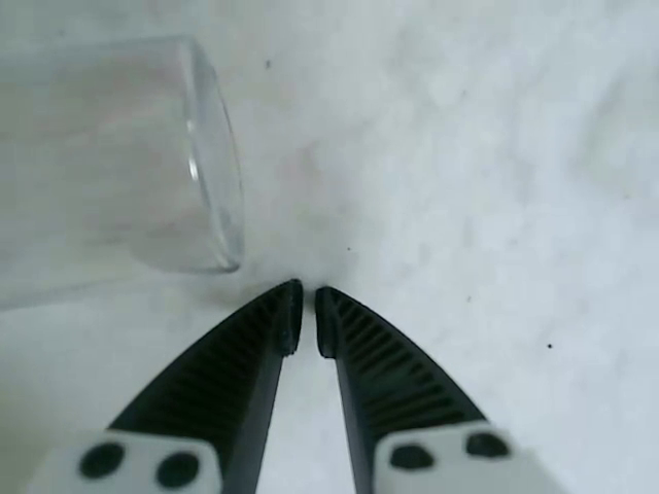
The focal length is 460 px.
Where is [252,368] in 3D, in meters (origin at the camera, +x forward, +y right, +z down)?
(0.102, -0.019, 0.027)

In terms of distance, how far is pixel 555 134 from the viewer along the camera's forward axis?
0.141m

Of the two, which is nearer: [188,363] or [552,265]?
[188,363]

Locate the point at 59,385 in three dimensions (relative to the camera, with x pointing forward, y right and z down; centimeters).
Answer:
(14.5, -8.7, 4.3)

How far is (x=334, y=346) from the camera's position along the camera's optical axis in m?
0.123

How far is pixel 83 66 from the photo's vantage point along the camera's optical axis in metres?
0.119

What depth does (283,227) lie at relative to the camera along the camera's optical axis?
0.139 meters

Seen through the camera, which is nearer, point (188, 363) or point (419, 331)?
point (188, 363)

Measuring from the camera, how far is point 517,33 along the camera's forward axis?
131mm

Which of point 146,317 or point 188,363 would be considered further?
point 146,317

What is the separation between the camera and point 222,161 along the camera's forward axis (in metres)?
0.130

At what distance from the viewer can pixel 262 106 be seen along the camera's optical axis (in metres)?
0.128

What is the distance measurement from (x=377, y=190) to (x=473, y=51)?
0.153ft

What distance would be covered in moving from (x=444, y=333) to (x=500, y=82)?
3.18 inches

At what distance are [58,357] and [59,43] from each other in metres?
0.090

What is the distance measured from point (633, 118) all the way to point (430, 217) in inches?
2.70

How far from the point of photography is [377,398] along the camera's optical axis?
0.093m
